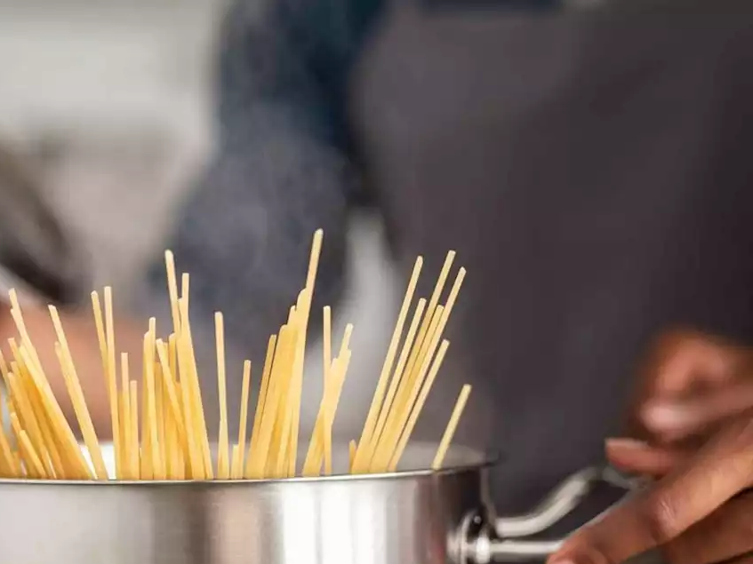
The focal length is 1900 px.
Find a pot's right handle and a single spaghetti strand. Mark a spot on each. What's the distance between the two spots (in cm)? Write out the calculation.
Pot's right handle: at (532, 524), depth ≈ 72.2 cm
Single spaghetti strand: at (387, 364), depth ≈ 67.8 cm
Offset across the image ≈ 8.5 cm
Depth offset = 72.2 - 67.8 = 4.4 cm
Straight-line distance = sqrt(offset across the image^2 + depth offset^2) = sqrt(8.5^2 + 4.4^2) = 9.6 cm
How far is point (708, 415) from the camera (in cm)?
73.5
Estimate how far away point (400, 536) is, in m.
0.641
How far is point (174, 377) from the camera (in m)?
0.675
